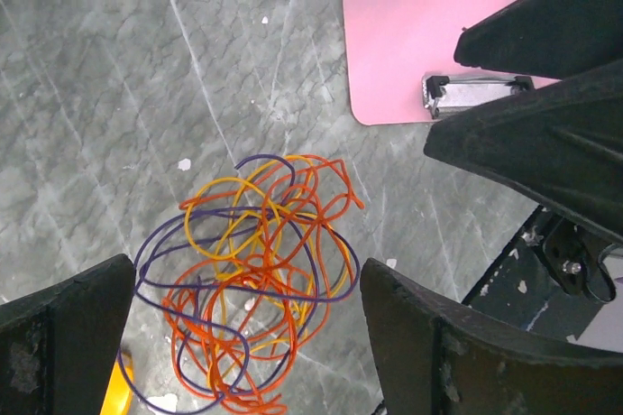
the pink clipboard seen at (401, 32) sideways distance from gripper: Right by 0.10 m
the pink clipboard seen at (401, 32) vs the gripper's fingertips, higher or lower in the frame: Higher
